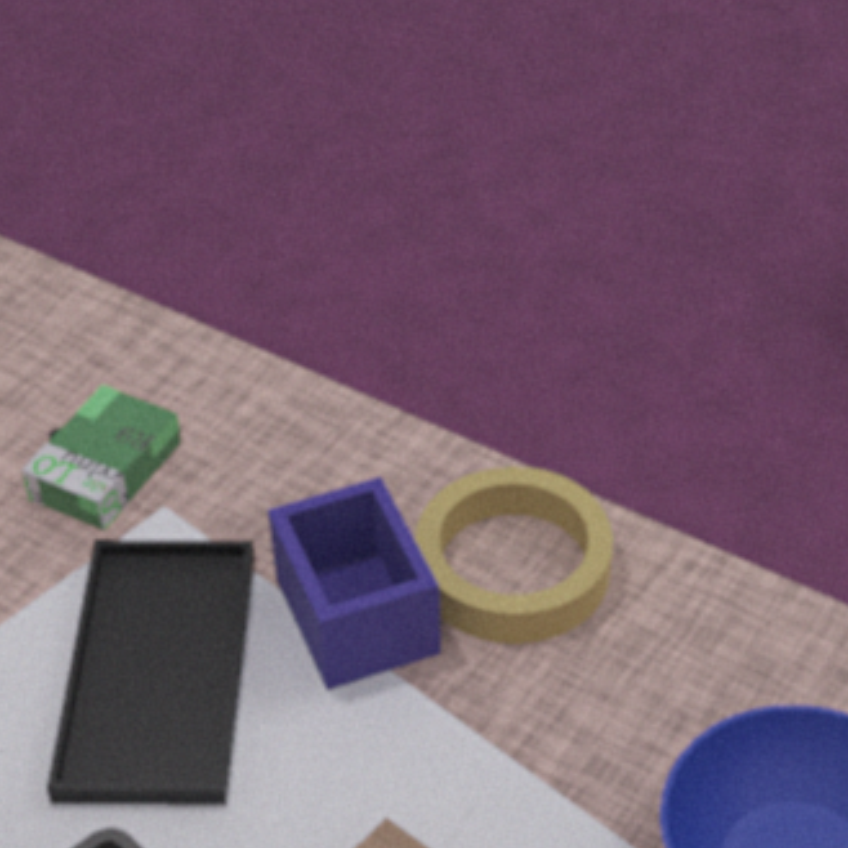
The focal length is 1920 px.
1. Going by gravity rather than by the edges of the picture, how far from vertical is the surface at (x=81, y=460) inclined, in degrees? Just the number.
90
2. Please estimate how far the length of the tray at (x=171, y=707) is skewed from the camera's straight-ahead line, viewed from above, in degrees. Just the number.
3
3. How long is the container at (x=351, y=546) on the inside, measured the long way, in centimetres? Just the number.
6
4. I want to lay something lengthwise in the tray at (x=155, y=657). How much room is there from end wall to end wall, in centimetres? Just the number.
15
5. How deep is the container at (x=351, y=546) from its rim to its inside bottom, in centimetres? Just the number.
5
